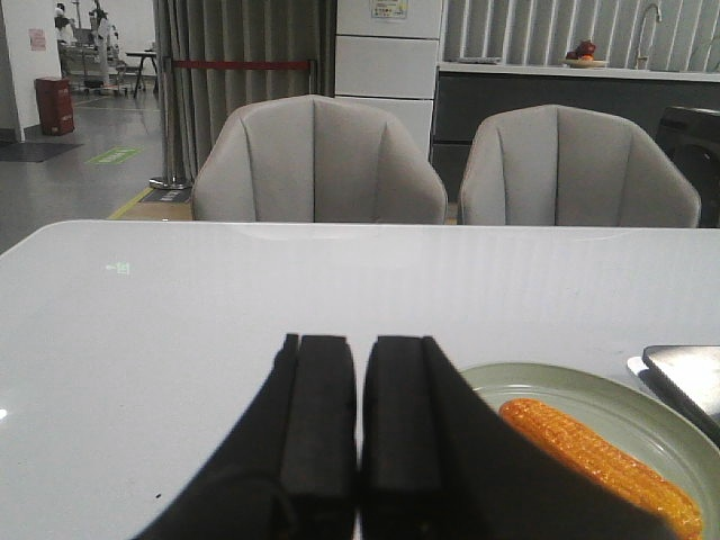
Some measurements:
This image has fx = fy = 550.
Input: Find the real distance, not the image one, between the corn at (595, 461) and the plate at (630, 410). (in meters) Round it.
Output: 0.11 m
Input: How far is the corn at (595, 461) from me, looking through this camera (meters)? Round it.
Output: 0.32 m
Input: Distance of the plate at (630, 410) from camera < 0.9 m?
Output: yes
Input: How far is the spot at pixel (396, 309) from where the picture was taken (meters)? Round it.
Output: 0.60 m
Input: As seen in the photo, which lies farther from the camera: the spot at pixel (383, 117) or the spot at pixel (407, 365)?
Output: the spot at pixel (383, 117)
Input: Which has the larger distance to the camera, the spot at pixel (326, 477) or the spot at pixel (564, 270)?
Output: the spot at pixel (564, 270)
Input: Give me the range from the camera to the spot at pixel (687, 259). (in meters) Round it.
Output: 0.78 m
